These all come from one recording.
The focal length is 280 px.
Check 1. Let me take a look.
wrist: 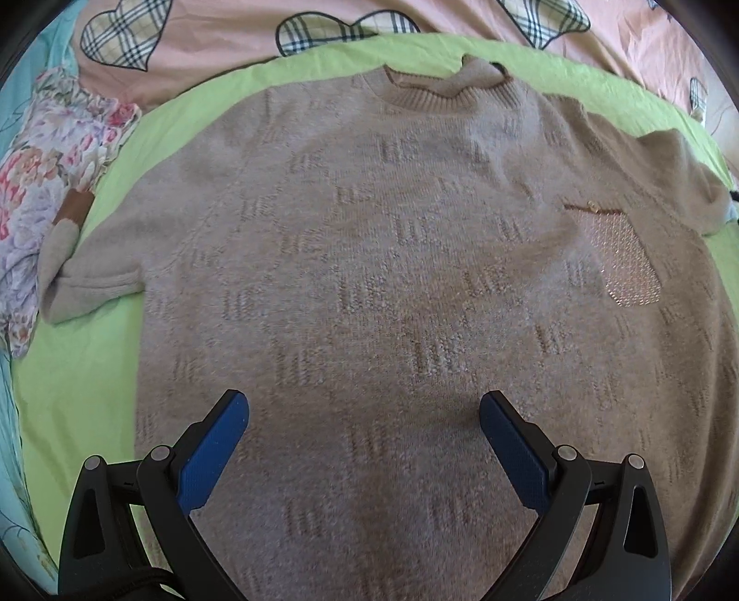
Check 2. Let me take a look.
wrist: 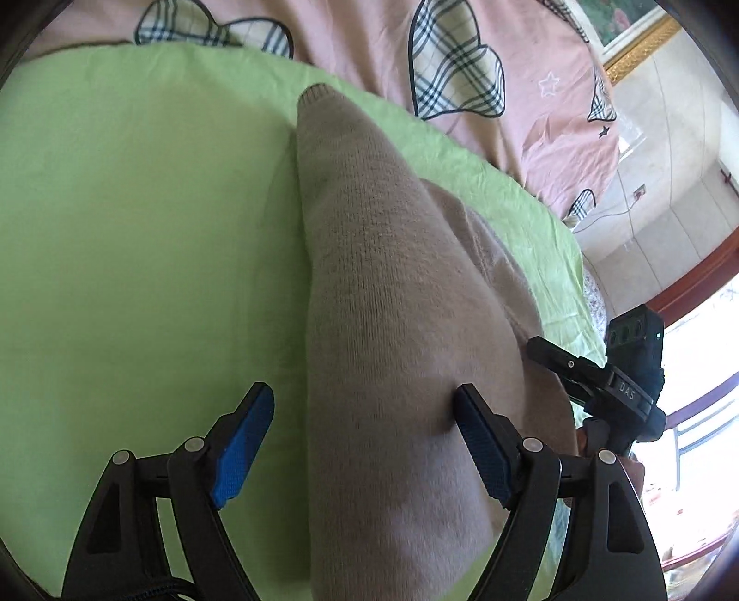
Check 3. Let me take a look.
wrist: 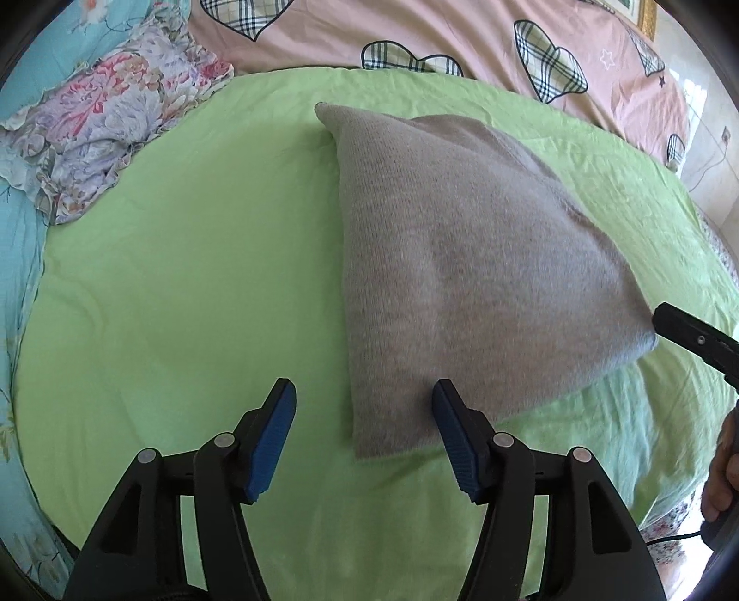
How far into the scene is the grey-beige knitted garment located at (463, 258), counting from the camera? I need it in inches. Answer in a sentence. The grey-beige knitted garment located at (463, 258) sits 5.6 inches from the camera.
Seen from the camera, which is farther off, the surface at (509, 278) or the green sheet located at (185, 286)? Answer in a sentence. Between the green sheet located at (185, 286) and the surface at (509, 278), the one that lies farther from the camera is the green sheet located at (185, 286).
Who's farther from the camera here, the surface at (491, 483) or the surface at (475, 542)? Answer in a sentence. Of the surface at (491, 483) and the surface at (475, 542), the one with the larger depth is the surface at (475, 542).
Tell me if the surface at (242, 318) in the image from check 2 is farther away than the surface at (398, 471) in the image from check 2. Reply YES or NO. YES
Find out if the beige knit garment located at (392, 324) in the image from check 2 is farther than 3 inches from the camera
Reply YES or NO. YES
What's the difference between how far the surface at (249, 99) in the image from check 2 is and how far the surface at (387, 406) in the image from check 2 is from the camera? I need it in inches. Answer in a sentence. Measured from the camera, the surface at (249, 99) in the image from check 2 sits behind the surface at (387, 406) in the image from check 2 by 3.3 inches.
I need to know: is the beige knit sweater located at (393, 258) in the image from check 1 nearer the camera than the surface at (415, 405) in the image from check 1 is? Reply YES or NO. NO
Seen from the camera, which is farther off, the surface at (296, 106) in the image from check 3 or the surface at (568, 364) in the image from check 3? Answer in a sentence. Of the two, the surface at (296, 106) in the image from check 3 and the surface at (568, 364) in the image from check 3, the farther is the surface at (296, 106) in the image from check 3.
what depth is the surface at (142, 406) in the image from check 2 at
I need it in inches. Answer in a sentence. The image puts the surface at (142, 406) in the image from check 2 at a depth of 4.2 inches.
